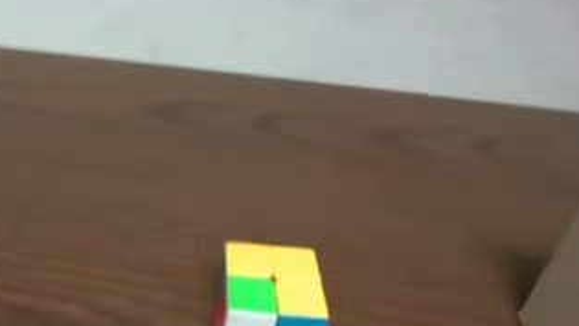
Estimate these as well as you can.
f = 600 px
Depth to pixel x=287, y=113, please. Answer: 57.0 centimeters
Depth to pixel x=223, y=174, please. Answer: 46.8 centimeters
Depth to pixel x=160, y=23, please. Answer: 59.2 centimeters
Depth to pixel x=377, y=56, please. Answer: 63.1 centimeters
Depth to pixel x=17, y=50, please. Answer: 58.7 centimeters
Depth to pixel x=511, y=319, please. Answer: 39.2 centimeters
